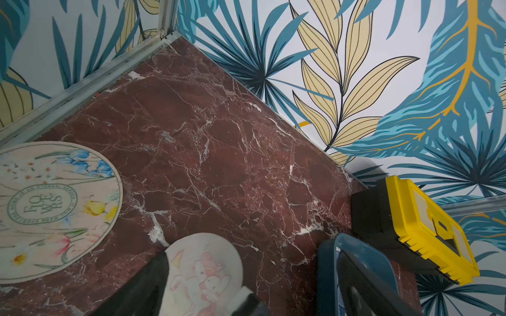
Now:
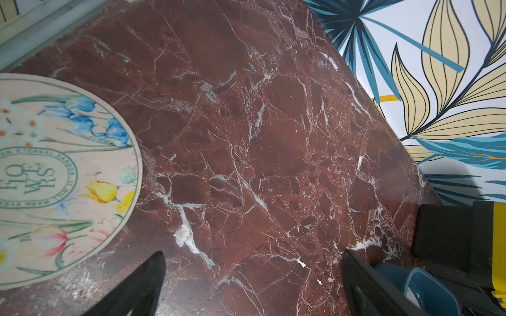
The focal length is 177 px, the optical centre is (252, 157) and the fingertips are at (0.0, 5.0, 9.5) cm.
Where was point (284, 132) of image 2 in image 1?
[226, 155]
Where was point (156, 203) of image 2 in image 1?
[133, 212]
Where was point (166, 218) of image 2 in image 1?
[142, 222]
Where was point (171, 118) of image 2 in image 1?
[142, 155]
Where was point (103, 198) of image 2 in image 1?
[95, 212]
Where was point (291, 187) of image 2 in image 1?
[238, 192]
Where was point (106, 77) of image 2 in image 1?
[95, 136]
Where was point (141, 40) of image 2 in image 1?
[118, 112]
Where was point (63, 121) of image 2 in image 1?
[68, 165]
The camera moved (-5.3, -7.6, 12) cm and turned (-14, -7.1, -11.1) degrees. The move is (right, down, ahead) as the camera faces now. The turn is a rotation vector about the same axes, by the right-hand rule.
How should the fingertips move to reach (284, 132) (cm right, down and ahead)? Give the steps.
Same point in image 1: (226, 155)
Lens distortion: small
Without the rotation = (226, 155) rotated by (14, 7.1, 11.1) degrees = (253, 108)
Disparity in x = 253 − 284 = -31 px
Pixels from centre = 253 − 252 = 1 px
Depth = (focal length × move right − pixels from centre × move ahead) ÷ disparity = (177 × (-5.3) − 1 × 12) ÷ (-31) = (-938.1 − 12) ÷ (-31) = -950.1 ÷ (-31) = 30.6 cm
Right of the camera ≈ 5.5 cm
Down from the camera ≈ -3.9 cm
Offset = (right, down, depth) − fingertips = (5.5, -3.9, 30.6) − (0.0, 5.0, 9.5) = (5.5, -8.9, 21.1) cm
Between the fingers? no
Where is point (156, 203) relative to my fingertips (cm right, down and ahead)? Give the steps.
Same point in image 1: (133, 212)
Lens distortion: small
Without the rotation = (133, 212) rotated by (14, 7.1, 11.1) degrees = (162, 146)
Disparity in y = 146 − 203 = -57 px
Pixels from centre = 146 − 157 = -11 px
Depth = (focal length × move down − pixels from centre × move ahead) ÷ disparity = (177 × (-7.6) − (-11) × 12) ÷ (-57) = (-1345.2 − (-132)) ÷ (-57) = -1213.2 ÷ (-57) = 21.3 cm
Right of the camera ≈ -11.5 cm
Down from the camera ≈ 5.2 cm
Offset = (right, down, depth) − fingertips = (-11.5, 5.2, 21.3) − (0.0, 5.0, 9.5) = (-11.5, 0.2, 11.8) cm
Between the fingers? no
